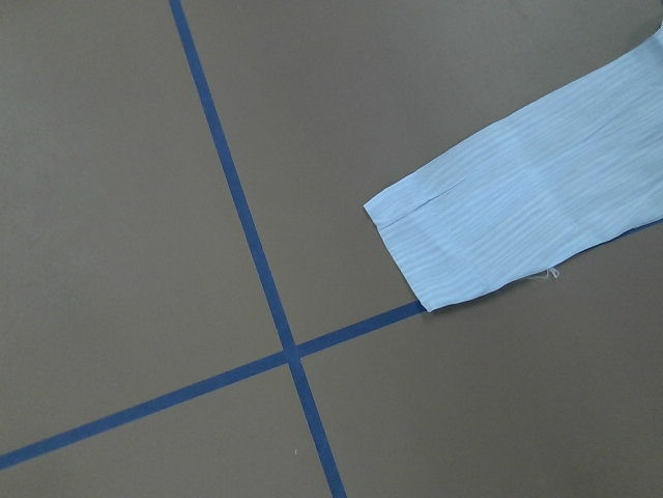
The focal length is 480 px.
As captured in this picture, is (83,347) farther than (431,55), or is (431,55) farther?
(431,55)

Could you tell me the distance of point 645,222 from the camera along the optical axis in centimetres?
37.7

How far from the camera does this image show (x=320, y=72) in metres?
0.409

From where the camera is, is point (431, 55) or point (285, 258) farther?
point (431, 55)

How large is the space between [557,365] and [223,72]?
0.359 meters

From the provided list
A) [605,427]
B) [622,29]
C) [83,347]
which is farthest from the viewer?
[622,29]

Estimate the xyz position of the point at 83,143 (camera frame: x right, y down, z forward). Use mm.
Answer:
(-209, -91, 405)

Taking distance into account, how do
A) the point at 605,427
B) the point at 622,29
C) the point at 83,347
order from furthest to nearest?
the point at 622,29 → the point at 83,347 → the point at 605,427

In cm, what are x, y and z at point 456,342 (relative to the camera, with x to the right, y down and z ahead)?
(9.4, 6.9, 36.7)

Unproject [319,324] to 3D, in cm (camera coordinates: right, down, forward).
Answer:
(-1.0, 5.6, 37.2)

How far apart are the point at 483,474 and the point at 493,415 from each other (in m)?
0.042

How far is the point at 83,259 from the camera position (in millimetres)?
387

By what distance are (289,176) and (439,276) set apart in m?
0.144

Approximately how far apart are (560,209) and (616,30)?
168mm

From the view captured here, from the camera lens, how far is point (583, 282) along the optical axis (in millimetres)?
371

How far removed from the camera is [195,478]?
1.165 ft

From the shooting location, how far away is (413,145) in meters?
0.395

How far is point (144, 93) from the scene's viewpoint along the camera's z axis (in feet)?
1.350

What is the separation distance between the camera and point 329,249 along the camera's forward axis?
0.382m

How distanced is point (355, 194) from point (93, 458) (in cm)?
28.3

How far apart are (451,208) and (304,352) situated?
0.531 ft

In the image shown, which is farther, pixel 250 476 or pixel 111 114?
pixel 111 114

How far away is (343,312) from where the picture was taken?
0.373m
